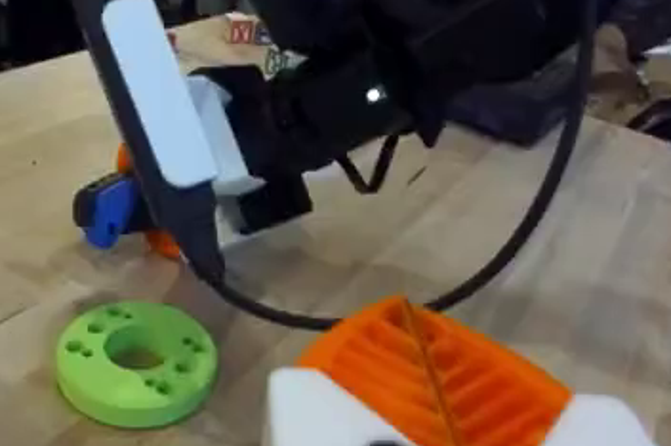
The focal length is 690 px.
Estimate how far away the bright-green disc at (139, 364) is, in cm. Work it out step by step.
Real size ≈ 8.6 cm
Edge pixels: (56, 364), (216, 364)
Size in the image = 216 - 56 = 160 px
Distance = focal length × real size / size in the image = 690 × 8.6 / 160 = 37.1 cm
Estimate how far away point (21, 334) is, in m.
0.41
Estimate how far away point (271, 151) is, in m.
0.39
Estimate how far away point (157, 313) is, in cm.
41.2
